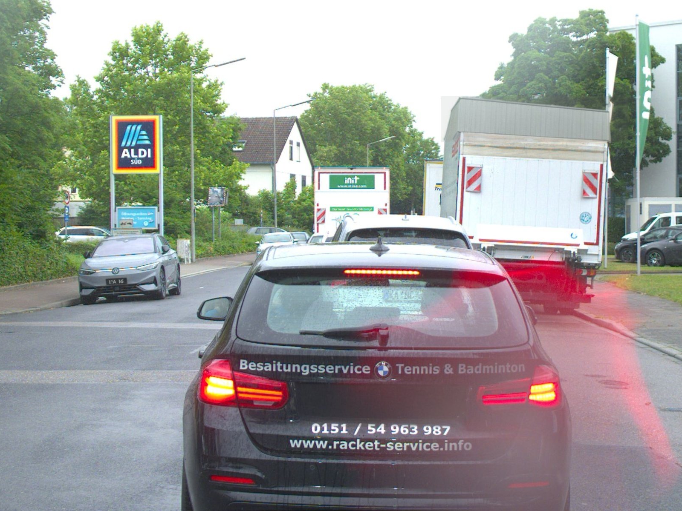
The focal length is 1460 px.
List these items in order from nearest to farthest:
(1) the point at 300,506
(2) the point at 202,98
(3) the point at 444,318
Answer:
(1) the point at 300,506
(3) the point at 444,318
(2) the point at 202,98

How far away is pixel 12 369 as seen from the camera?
49.8 feet

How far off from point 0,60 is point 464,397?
111ft

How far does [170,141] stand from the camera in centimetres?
6216

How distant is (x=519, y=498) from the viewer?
585 cm

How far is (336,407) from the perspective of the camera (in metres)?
5.98

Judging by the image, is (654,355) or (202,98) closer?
(654,355)

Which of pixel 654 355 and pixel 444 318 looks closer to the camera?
pixel 444 318

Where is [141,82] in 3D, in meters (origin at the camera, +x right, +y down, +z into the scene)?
(-9.83, -8.47, 71.96)

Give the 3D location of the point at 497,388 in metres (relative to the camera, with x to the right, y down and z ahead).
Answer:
(0.65, 0.54, 6.03)

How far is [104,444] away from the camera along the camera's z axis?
10.2m

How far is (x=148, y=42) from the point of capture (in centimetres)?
7395

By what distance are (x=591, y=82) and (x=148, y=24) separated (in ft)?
77.8

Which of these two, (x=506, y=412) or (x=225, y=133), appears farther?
(x=225, y=133)

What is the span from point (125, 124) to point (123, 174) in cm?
878

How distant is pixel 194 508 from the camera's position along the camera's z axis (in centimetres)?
647

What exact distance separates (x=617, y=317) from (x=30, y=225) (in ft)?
60.1

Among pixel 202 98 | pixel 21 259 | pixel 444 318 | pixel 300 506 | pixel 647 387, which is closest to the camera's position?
pixel 300 506

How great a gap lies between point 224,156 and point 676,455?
63.2 m

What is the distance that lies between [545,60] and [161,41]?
67.7 ft

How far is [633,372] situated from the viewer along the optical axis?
16.0 meters

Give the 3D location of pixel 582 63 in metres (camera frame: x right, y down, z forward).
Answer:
(13.02, -10.31, 78.94)

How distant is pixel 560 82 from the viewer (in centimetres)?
7768
